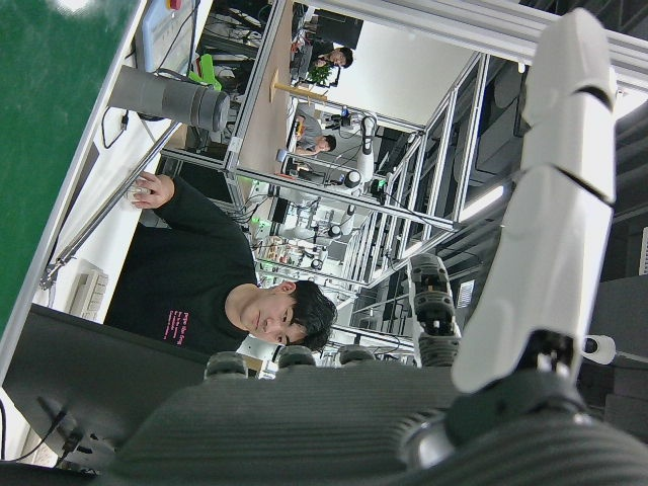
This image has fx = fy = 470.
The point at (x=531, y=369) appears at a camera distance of 9.7 centimeters.
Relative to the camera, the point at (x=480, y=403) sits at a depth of 10.0 centimeters.
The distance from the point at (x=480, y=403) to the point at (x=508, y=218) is 4.5 centimeters.
